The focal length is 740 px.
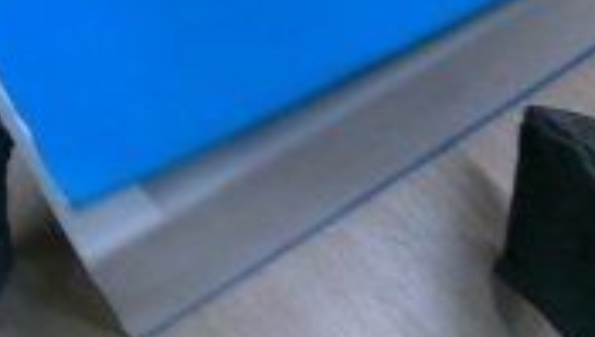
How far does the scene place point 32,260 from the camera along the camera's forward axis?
0.104 meters

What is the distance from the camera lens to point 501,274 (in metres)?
0.112

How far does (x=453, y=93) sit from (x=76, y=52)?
49mm

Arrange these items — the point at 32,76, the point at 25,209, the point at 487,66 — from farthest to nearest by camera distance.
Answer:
1. the point at 25,209
2. the point at 487,66
3. the point at 32,76

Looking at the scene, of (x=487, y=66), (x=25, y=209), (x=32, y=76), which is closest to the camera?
(x=32, y=76)

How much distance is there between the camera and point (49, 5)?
6.8 centimetres

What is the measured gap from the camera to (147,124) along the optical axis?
0.063m

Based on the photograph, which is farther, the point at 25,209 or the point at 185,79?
the point at 25,209

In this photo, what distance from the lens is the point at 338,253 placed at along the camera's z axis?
11.0 cm

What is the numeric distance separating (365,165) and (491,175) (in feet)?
0.091

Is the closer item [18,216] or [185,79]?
[185,79]

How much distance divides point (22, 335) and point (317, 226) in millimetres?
44

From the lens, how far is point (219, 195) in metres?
0.075

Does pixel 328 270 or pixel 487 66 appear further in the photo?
pixel 328 270

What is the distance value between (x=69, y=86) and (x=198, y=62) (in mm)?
12

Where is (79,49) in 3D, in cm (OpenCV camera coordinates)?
(-2.0, -1.1, 6.6)

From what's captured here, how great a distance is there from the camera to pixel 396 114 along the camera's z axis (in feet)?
0.292

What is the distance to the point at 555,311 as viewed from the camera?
0.089 m

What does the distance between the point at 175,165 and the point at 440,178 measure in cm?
6.2

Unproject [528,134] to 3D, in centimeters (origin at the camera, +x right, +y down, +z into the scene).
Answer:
(2.6, -0.4, 8.9)

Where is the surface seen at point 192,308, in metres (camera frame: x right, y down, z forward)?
(-0.015, 0.019, 0.103)

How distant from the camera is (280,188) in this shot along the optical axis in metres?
0.085
